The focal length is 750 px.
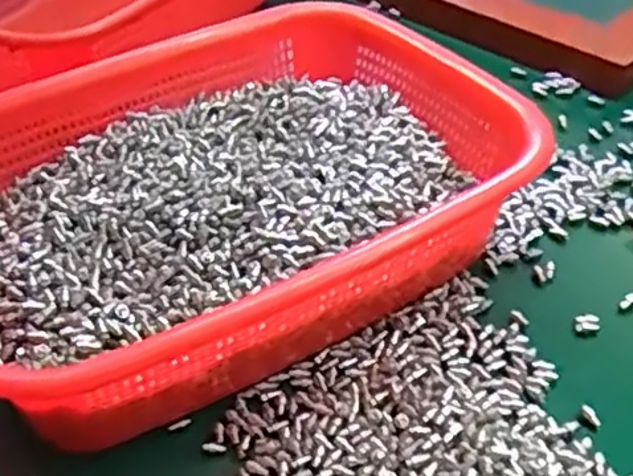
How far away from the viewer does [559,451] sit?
0.302 meters

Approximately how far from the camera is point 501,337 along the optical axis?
35.3cm

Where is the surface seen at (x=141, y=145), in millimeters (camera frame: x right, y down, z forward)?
(-93, -49, 395)

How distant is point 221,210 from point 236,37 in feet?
0.434

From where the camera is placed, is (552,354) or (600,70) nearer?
(552,354)

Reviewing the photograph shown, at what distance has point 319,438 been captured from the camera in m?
0.309

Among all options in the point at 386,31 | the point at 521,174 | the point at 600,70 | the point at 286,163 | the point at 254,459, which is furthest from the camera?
the point at 600,70

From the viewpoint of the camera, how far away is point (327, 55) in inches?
18.39

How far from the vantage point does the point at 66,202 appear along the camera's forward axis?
358 mm

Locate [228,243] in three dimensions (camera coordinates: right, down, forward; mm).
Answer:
(-41, 3, 349)

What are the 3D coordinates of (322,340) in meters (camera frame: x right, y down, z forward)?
(0.003, 0.046, 0.338)

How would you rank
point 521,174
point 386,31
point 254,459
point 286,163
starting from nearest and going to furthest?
1. point 254,459
2. point 521,174
3. point 286,163
4. point 386,31

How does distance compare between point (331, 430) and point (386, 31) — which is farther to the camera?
point (386, 31)

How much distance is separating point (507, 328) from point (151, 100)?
0.233 m

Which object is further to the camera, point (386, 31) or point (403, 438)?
point (386, 31)

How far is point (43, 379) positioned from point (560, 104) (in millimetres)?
391

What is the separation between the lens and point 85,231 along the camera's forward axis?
347mm

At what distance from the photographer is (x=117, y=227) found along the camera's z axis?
13.72 inches

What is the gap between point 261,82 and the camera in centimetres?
44.6

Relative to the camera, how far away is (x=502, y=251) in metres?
0.397

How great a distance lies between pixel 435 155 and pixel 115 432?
22.0 cm

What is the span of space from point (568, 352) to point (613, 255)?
7.4 cm

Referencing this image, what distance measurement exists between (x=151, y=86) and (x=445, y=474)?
0.267 m
